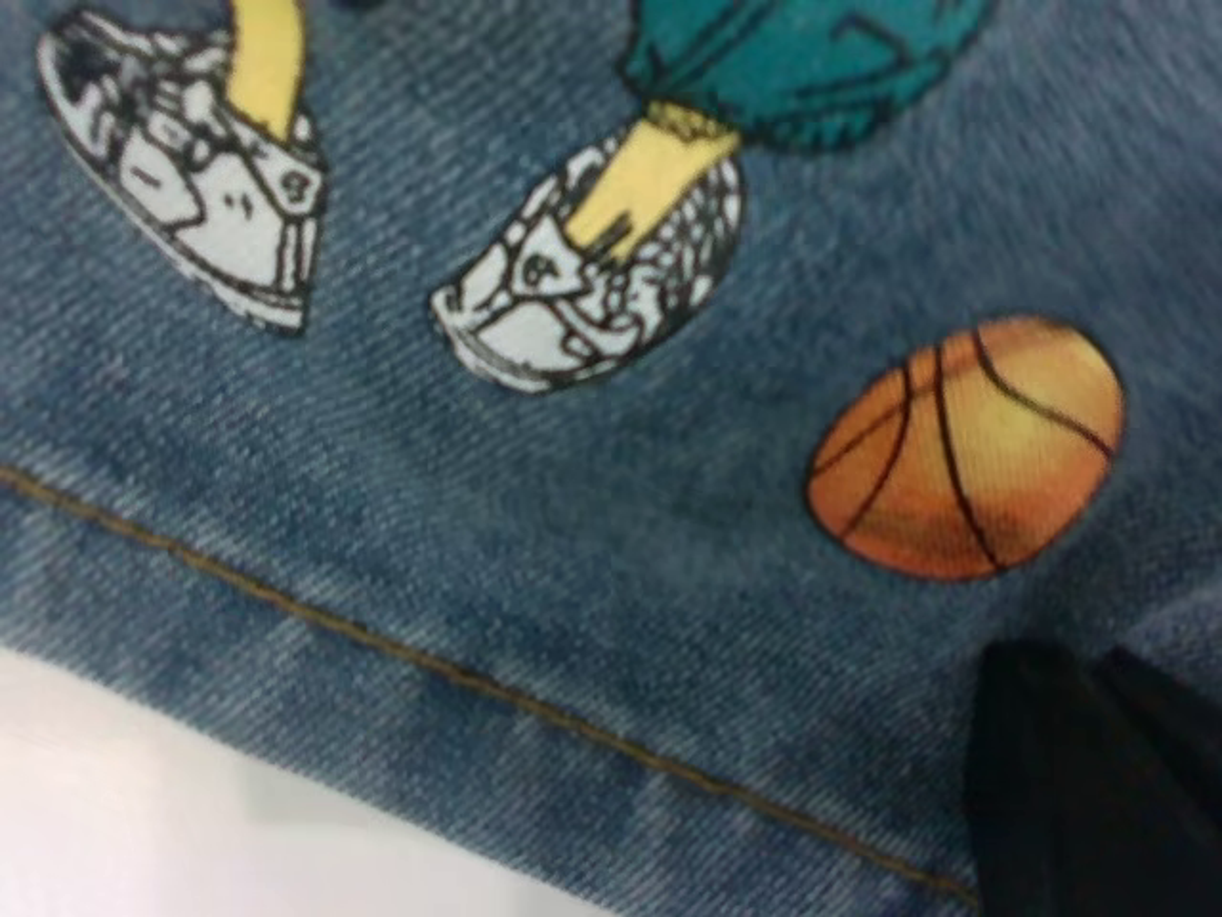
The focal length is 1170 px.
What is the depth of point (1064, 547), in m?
0.113
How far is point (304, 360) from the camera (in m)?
0.101
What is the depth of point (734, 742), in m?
0.102
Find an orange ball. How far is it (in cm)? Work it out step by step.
Location: (969, 457)
Edge pixels: (867, 558), (1085, 339)
Apparent span = sqrt((1085 - 867)^2 + (558 - 339)^2) = 309 px
Physical span: about 2.8 cm
Depth = focal length * physical span / apparent span = 1170 * 2.8 / 309 = 10.6 cm
